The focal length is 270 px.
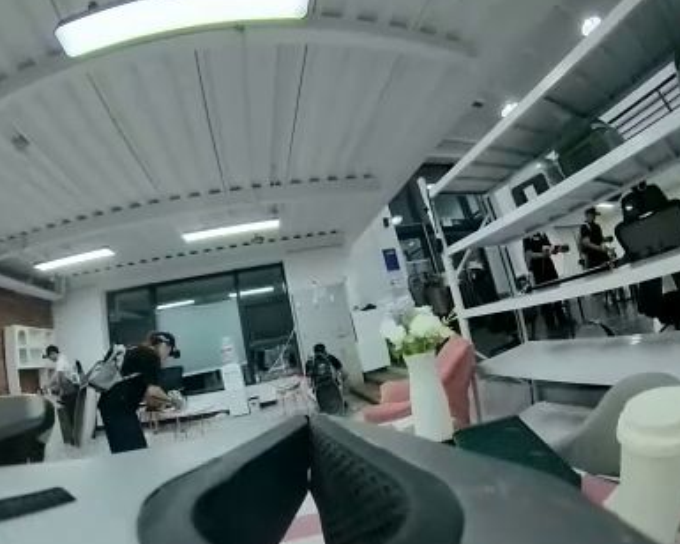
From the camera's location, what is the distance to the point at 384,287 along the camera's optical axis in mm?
5382

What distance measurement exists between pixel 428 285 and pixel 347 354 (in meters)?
2.395

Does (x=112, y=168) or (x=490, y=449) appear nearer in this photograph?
(x=490, y=449)

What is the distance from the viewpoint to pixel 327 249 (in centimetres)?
529.3

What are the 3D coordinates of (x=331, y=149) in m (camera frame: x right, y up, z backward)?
(-0.079, 1.351, -2.805)

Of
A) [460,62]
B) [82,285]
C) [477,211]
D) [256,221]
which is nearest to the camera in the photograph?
[460,62]

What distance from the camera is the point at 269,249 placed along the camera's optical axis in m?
5.064

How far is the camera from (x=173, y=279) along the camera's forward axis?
14.724ft

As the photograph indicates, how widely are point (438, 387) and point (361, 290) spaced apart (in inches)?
182.16

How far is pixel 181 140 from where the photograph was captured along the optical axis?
2033mm

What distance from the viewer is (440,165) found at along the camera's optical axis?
7322 mm

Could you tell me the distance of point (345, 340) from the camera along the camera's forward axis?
453.5cm

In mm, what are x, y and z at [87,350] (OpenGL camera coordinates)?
(-4704, -1445, -3596)

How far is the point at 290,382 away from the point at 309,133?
356.6cm

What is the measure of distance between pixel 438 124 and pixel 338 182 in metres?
1.453

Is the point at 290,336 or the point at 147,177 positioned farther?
the point at 290,336

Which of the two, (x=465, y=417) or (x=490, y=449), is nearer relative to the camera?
(x=490, y=449)

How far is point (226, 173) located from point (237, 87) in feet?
3.797

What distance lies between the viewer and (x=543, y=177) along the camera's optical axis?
4.047 ft

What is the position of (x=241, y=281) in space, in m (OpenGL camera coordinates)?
(-1.903, -0.179, -4.906)

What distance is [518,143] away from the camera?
54.78 inches

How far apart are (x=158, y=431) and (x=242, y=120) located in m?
4.568

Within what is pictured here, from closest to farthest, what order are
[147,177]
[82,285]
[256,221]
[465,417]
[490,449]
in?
[490,449] < [465,417] < [147,177] < [256,221] < [82,285]
